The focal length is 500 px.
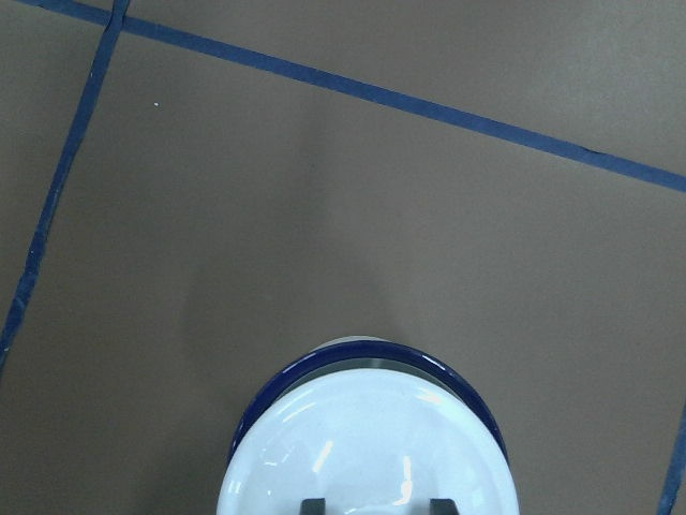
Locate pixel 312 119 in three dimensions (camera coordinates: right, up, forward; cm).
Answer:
(-1.9, 8.5, 30.3)

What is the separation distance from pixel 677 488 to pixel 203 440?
0.282 meters

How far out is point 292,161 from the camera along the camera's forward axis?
302mm

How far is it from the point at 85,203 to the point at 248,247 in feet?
0.338

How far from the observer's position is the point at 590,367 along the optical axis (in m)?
0.295

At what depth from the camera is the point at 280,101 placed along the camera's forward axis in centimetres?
30.4

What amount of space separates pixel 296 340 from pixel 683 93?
11.01 inches

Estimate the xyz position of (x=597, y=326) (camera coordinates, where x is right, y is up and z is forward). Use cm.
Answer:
(15.1, -4.0, 29.6)

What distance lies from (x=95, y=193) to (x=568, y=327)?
0.970 ft

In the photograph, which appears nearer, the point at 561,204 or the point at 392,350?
the point at 392,350

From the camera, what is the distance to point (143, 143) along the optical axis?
0.996ft

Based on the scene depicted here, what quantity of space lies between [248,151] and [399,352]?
0.554 ft

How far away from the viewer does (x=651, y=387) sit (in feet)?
0.964

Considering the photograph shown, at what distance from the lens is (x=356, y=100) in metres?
0.304

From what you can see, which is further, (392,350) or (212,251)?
(212,251)

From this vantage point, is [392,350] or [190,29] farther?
[190,29]

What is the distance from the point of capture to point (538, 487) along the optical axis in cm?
29.1

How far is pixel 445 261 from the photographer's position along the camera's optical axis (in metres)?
0.298

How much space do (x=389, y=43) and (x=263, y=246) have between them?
14.6 cm

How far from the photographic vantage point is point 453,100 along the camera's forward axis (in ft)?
0.995

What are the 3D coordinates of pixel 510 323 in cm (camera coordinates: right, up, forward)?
(10.0, -3.8, 29.6)
